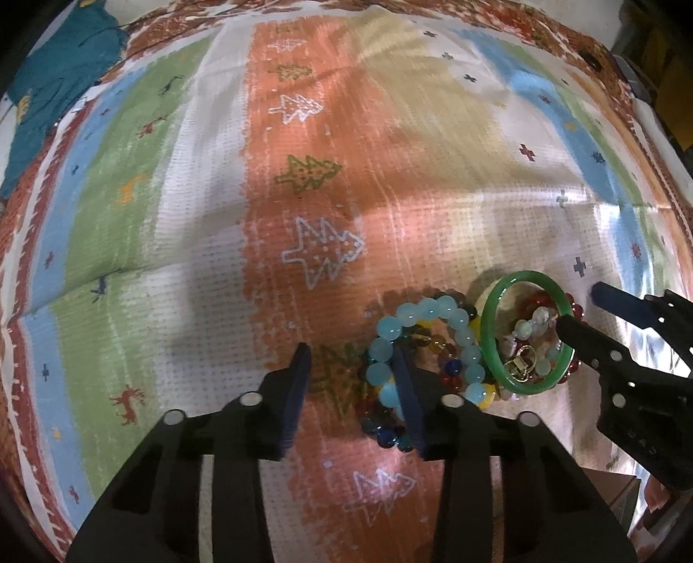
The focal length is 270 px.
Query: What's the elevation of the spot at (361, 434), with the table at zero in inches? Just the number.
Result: 0.0
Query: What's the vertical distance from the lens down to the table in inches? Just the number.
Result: 5.3
